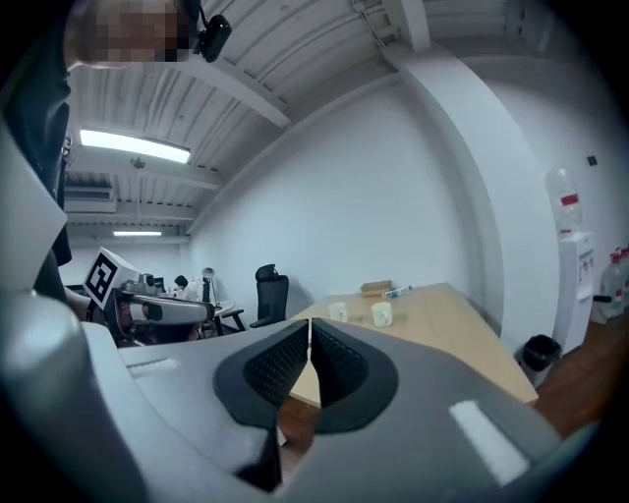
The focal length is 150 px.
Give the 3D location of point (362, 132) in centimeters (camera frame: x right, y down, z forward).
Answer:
(43.0, -102.4, 106.7)

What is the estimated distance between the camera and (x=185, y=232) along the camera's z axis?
3.506 m

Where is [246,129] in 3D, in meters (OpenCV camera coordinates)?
(-0.854, -1.522, 1.484)

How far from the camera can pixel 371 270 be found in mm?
1128

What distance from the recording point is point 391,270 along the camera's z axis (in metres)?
1.045

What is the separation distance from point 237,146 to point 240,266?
5.791ft

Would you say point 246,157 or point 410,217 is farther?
point 246,157

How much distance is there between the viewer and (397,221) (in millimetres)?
1004

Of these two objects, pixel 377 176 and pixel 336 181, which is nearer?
pixel 377 176

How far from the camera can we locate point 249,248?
193.9cm

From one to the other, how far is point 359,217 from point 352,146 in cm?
64.6

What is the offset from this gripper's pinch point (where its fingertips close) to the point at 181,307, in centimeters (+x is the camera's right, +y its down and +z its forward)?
(-14.7, 1.7, 2.5)

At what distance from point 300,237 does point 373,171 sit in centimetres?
90.0

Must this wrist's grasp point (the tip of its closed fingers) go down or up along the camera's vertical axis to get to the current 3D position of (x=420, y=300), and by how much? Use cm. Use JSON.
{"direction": "down", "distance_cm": 24.5}

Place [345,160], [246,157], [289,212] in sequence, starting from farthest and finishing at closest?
[246,157] → [289,212] → [345,160]

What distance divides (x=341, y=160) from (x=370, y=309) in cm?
121.7

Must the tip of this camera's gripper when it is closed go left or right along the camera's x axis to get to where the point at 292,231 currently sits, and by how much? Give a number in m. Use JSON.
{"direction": "left", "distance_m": 0.211}

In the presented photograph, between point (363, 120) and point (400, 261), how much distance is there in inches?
50.09

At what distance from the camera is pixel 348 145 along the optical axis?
114.6 cm

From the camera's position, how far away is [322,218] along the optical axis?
1.331m

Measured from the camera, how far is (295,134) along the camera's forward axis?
1405 mm

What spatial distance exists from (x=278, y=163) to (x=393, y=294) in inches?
69.30

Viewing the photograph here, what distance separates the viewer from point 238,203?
205.9 cm

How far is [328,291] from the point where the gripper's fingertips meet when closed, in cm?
128.8

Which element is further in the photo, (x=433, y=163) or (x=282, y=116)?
(x=282, y=116)

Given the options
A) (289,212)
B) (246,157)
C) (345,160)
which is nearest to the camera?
(345,160)

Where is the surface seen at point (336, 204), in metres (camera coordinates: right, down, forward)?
(0.204, -0.382, 1.252)
